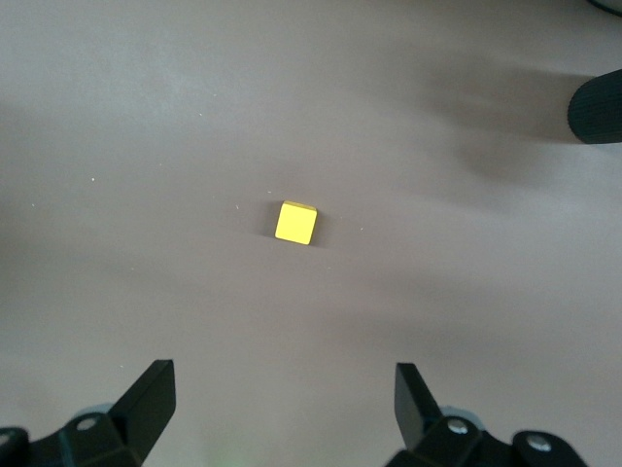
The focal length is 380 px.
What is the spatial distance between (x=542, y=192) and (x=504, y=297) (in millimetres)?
175

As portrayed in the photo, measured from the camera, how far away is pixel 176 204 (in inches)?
22.57

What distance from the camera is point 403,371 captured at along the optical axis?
141 millimetres

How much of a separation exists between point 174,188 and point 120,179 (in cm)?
8.3

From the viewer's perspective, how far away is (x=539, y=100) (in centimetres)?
55.0

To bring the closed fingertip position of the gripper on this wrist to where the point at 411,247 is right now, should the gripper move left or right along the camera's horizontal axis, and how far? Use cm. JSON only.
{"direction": "right", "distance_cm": 16.5}

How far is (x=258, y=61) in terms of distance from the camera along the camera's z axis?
536 mm

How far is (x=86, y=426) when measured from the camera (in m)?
0.103

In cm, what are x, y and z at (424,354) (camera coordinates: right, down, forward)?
(18.4, 19.9, 62.5)

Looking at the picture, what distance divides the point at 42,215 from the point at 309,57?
18.52 inches

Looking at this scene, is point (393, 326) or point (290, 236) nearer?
point (290, 236)

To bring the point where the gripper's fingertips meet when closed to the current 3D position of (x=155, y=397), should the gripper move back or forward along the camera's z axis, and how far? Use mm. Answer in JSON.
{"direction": "back", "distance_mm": 32}

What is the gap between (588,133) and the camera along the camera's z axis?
0.530m

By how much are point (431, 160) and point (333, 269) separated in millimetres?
223

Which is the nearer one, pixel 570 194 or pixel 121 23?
pixel 121 23

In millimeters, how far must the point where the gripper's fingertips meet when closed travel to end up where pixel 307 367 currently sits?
490

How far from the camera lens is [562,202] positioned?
579 millimetres

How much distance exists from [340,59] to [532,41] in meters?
0.276

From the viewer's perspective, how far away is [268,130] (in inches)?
21.81

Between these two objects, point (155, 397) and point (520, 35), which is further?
point (520, 35)

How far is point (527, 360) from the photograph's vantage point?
62.9cm

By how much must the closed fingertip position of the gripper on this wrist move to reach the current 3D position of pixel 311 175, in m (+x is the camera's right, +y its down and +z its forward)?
(0.008, -0.149, 0.403)

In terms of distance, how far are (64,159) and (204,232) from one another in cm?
23.3

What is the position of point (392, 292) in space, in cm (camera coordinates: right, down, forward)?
(12.6, 9.2, 60.3)

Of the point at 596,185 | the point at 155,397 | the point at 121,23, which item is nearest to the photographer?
the point at 155,397

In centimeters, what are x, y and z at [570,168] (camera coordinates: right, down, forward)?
(39.3, -10.1, 56.9)

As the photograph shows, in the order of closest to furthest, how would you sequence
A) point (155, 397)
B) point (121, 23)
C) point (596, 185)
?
point (155, 397) → point (121, 23) → point (596, 185)
